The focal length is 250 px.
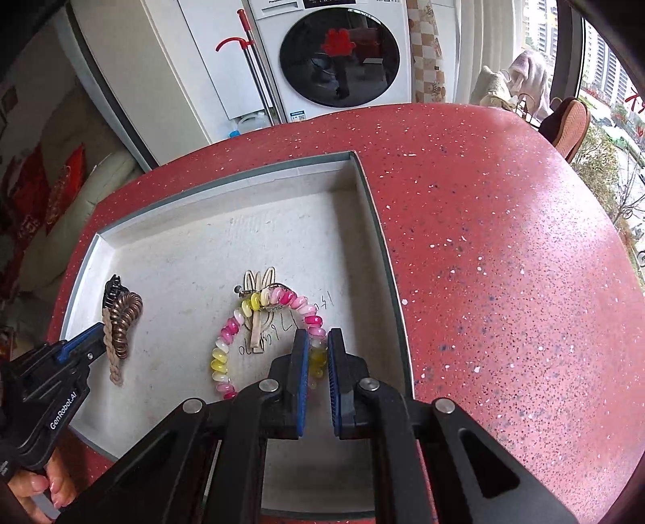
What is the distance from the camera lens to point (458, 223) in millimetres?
157

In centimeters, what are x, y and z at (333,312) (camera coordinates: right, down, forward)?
(1.0, 2.1, 13.9)

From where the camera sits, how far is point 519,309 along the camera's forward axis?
117 mm

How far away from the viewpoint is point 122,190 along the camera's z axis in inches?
12.53

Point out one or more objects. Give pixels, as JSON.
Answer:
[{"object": "pink-yellow-white spiral bracelet", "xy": [230, 335]}, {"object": "rabbit-ear hairpin", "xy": [258, 290]}]

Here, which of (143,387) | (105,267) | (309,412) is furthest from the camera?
(105,267)

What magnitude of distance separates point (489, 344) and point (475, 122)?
10.89 inches

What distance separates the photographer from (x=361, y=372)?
0.274 ft

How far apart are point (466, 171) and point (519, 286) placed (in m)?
0.117

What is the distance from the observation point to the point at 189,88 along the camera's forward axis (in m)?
0.593

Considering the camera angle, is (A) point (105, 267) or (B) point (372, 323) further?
(A) point (105, 267)

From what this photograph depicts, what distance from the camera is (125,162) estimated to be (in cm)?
69.9

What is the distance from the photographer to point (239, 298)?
0.156 metres

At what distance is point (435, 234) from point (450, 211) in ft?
0.092

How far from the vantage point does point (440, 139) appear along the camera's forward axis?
0.209 metres

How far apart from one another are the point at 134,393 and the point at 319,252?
17.7 cm

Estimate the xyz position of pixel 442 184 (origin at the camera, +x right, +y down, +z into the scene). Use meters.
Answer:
(0.106, -0.075, 0.177)

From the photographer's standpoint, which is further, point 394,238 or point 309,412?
point 394,238
